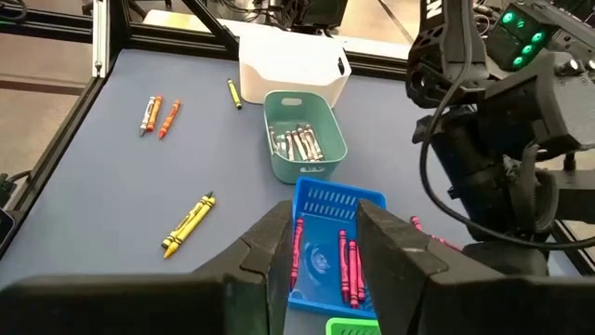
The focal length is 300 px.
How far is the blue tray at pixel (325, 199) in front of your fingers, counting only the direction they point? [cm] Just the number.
25.1
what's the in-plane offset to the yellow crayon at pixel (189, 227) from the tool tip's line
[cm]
13.6 to the left / 13.7 down
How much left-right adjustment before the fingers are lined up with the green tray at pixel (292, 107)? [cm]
1.6 to the left
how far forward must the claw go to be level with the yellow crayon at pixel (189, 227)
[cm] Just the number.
21.1
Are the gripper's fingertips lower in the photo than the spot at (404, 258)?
no
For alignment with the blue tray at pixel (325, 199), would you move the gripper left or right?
right
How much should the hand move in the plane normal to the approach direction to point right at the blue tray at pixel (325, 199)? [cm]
2.8 to the right / 12.0 down
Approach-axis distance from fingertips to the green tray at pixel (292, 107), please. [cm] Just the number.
41.3
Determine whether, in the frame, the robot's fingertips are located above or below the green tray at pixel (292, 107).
below
